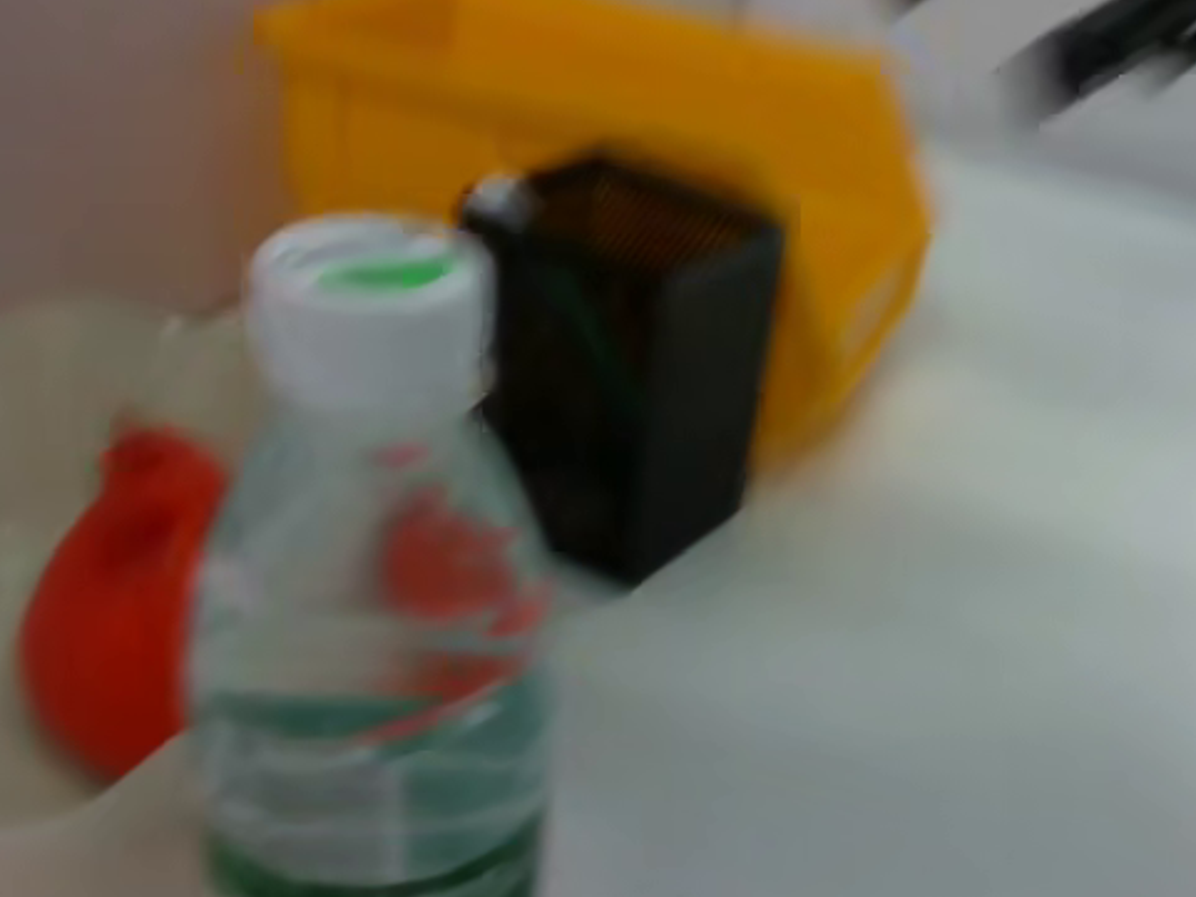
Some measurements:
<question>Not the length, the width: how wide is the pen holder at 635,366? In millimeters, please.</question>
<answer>85 mm</answer>
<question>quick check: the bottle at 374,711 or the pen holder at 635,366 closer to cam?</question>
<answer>the bottle</answer>
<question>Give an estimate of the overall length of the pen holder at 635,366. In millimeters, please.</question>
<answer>130 mm</answer>
